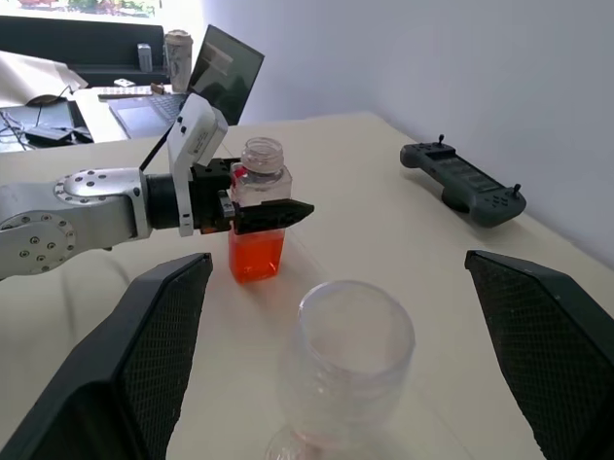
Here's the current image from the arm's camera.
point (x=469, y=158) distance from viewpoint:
0.705 meters
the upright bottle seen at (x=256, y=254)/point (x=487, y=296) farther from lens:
the upright bottle seen at (x=256, y=254)
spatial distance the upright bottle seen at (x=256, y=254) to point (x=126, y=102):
0.960 meters
